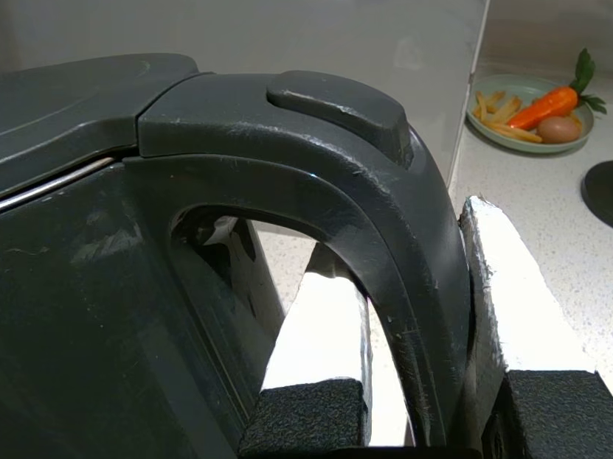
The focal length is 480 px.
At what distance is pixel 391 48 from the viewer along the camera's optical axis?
385 millimetres

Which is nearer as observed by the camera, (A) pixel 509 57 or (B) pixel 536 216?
(B) pixel 536 216

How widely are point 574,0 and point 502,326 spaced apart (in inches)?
30.94

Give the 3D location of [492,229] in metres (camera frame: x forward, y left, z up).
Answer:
(0.100, -0.040, 0.000)

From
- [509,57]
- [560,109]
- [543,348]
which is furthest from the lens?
[509,57]

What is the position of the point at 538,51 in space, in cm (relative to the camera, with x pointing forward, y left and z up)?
(73.9, -37.3, 28.8)

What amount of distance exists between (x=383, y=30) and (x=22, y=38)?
0.33 meters

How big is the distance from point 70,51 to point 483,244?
482 mm

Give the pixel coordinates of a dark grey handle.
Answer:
(406, 267)

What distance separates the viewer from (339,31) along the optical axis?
0.39m

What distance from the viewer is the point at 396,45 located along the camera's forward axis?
38.2 centimetres

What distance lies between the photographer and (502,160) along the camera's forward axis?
0.65 metres

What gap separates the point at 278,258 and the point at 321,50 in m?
0.21

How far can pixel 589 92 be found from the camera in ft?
2.43

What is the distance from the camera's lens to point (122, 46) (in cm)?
45.3

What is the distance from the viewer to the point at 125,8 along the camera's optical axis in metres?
0.42

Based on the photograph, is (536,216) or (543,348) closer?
(543,348)

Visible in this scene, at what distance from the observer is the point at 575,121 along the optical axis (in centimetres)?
65.2
